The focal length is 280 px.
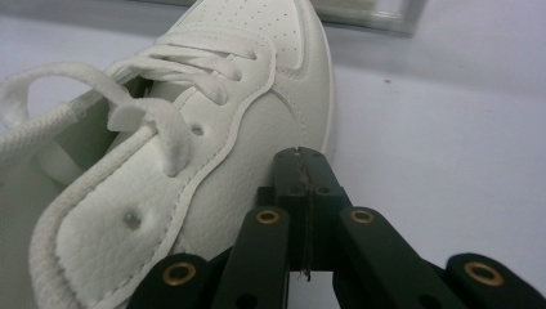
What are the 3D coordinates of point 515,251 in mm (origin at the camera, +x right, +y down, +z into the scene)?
(116, 47, 133)

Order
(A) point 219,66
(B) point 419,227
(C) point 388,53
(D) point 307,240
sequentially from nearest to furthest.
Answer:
(D) point 307,240
(A) point 219,66
(B) point 419,227
(C) point 388,53

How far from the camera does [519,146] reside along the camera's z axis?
15.5cm

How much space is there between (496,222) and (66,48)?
33.1 centimetres

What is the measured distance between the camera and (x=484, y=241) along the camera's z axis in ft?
0.448

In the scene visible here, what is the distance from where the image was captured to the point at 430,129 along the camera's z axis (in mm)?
165

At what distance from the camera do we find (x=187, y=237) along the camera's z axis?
7.9cm

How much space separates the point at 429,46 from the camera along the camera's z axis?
0.192m

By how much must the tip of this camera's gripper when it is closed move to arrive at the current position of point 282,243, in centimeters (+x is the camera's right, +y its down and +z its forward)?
(-0.7, 1.3, -5.1)

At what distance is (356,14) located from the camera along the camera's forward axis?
0.666 feet

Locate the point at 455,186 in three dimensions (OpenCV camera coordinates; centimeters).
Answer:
(9.8, 1.7, 15.0)

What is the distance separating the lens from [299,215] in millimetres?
78

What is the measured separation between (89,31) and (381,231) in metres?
0.288

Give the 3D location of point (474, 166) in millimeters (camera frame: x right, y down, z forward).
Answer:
(111, 7, 153)

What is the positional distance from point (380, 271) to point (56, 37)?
313 millimetres

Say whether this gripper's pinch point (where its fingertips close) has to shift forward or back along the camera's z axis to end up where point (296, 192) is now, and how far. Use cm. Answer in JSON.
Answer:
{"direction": "back", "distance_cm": 3.2}

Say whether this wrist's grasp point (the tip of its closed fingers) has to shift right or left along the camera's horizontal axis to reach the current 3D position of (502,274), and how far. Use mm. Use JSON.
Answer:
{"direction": "right", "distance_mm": 35}

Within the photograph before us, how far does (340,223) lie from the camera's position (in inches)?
2.74

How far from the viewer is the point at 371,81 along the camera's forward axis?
18.5 cm

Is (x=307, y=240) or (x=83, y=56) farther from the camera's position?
(x=83, y=56)

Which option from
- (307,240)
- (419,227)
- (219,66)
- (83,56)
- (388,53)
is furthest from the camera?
(83,56)

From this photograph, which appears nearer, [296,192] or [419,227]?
[296,192]

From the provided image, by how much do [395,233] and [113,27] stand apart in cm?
27.7

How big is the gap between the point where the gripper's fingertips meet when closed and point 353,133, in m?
0.074

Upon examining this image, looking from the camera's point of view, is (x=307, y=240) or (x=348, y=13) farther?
(x=348, y=13)

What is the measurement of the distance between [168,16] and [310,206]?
0.233 m

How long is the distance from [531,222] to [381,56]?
127 millimetres
